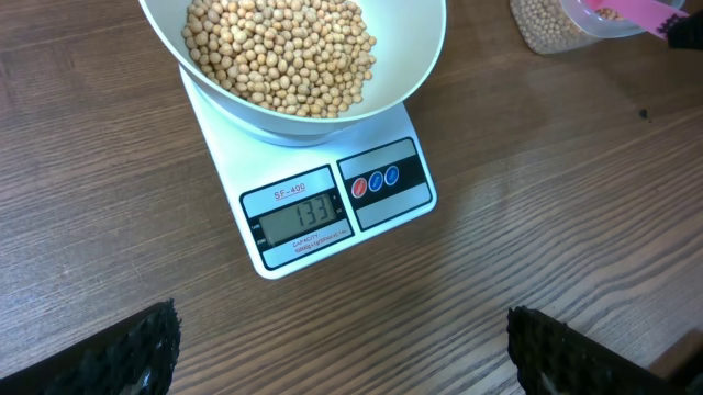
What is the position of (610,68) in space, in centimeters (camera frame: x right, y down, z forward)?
(29.9, -15.1, 41.0)

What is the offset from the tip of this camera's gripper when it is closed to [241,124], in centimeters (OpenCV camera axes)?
(-6.9, -8.0, 12.7)

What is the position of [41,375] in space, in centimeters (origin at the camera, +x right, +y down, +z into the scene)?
(-5.1, 2.9, 5.8)

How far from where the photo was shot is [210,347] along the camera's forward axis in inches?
9.21

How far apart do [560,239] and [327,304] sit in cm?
23.5

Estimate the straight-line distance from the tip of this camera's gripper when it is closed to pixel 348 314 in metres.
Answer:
0.179

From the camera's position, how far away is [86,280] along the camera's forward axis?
0.219m

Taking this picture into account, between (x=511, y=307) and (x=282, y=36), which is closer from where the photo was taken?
(x=282, y=36)

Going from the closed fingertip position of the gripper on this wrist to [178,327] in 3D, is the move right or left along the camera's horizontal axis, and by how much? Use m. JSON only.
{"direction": "left", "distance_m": 0.047}

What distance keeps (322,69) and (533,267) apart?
0.834ft

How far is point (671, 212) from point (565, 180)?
0.511ft

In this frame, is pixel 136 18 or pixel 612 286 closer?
pixel 136 18

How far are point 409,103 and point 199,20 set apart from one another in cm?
17.6

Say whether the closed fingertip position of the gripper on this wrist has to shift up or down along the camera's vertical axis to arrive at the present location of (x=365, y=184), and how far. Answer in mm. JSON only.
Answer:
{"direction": "up", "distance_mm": 44}

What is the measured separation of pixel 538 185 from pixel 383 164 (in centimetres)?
17.2

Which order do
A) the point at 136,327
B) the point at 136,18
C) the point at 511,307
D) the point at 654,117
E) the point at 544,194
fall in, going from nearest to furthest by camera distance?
the point at 136,327
the point at 136,18
the point at 511,307
the point at 544,194
the point at 654,117

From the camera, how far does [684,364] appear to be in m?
0.361

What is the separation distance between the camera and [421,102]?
31.9cm

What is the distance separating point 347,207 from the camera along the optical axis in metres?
0.263

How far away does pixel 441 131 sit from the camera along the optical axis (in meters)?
0.321

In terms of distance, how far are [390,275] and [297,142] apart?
0.416ft

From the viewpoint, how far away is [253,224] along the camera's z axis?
0.238 m

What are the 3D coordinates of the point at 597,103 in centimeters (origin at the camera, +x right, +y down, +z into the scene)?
(27.1, -10.5, 39.2)

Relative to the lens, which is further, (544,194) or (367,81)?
(544,194)

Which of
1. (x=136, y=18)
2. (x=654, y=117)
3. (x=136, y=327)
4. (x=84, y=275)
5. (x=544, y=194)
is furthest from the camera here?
(x=654, y=117)

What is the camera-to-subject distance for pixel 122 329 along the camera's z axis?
7.5 cm

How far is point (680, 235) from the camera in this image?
0.395 metres
